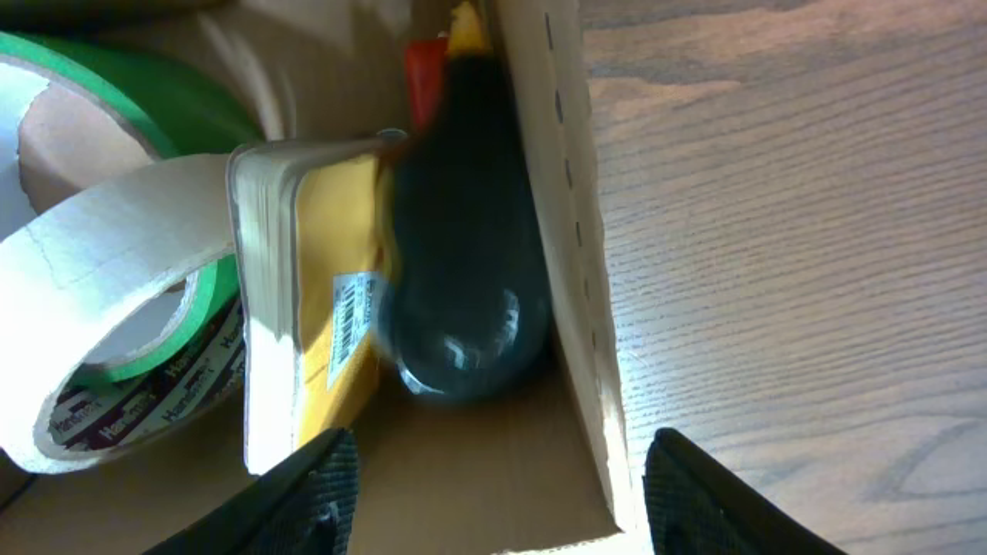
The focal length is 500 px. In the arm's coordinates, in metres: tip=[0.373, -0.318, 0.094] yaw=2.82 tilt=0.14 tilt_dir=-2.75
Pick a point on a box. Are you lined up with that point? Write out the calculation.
Box: pixel (495, 477)
Spot straight below the gripper: (478, 355)
Error right in the image ≈ 0.004 m
Error up in the image ≈ -0.032 m
Image right, in the arm's axes = (cos(yaw), sin(yaw)) = (cos(2.82), sin(2.82)) = (-0.949, 0.316)
Image up, in the arm's axes = (-sin(yaw), cos(yaw)) = (-0.316, -0.949)
Move = error right * image right + error up * image up = 0.004 * (-0.949, 0.316) + (-0.032) * (-0.316, -0.949) = (0.006, 0.032) m
Target = tip + move = (0.373, -0.318) + (0.006, 0.032) = (0.379, -0.286) m
Length of the move = sqrt(0.006^2 + 0.032^2) = 0.033 m
Lined up (within 0.02 m)? 0.033 >= 0.02, so no
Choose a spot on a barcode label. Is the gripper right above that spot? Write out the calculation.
Barcode label: pixel (355, 285)
Spot straight below the gripper: (478, 355)
Error right in the image ≈ -0.030 m
Error up in the image ≈ 0.020 m
Image right, in the arm's axes = (cos(yaw), sin(yaw)) = (cos(2.82), sin(2.82)) = (-0.949, 0.316)
Image up, in the arm's axes = (-sin(yaw), cos(yaw)) = (-0.316, -0.949)
Move = error right * image right + error up * image up = -0.030 * (-0.949, 0.316) + 0.020 * (-0.316, -0.949) = (0.022, -0.028) m
Target = tip + move = (0.373, -0.318) + (0.022, -0.028) = (0.395, -0.346) m
Length of the move = sqrt(0.022^2 + (-0.028)^2) = 0.036 m
Lined up (within 0.02 m)? 0.036 >= 0.02, so no
